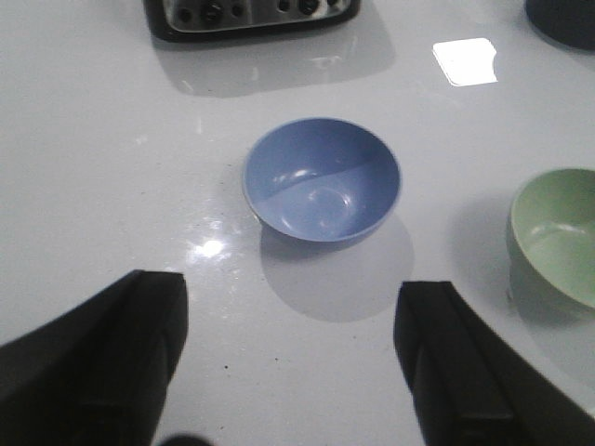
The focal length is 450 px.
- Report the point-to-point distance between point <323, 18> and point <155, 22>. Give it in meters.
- about 0.200 m
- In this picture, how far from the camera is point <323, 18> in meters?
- about 0.563 m
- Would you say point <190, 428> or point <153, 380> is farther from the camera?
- point <190, 428>
